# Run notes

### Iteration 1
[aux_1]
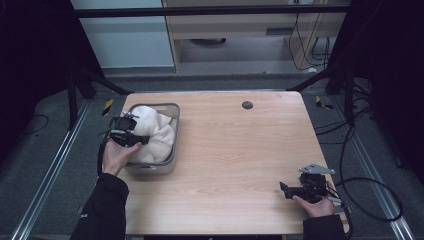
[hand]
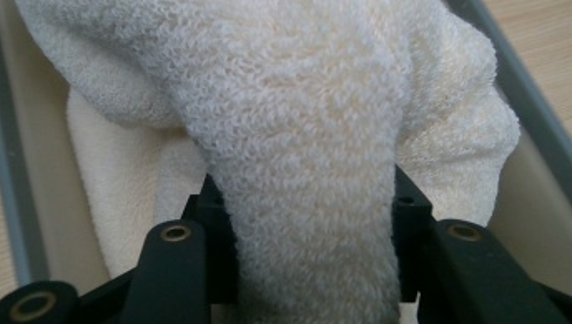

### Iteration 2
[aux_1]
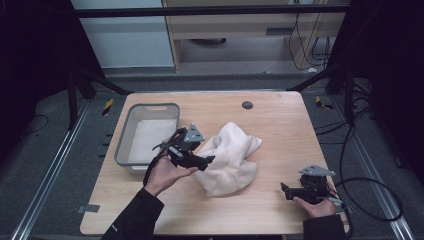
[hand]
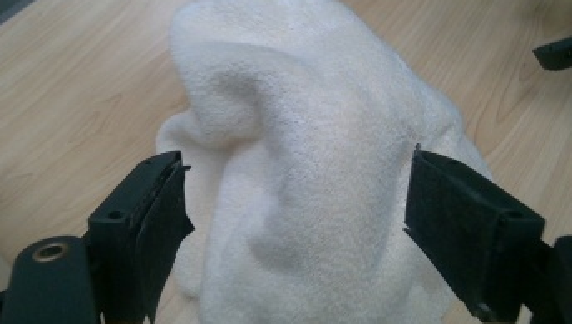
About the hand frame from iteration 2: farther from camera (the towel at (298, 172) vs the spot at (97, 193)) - the spot at (97, 193)
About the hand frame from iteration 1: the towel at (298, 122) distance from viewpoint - 7.2 cm
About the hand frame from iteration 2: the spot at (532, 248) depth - 7.1 cm
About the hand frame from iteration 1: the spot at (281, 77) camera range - 7.3 cm
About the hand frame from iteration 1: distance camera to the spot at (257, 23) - 7.4 cm
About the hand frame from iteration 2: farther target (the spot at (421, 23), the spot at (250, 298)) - the spot at (421, 23)
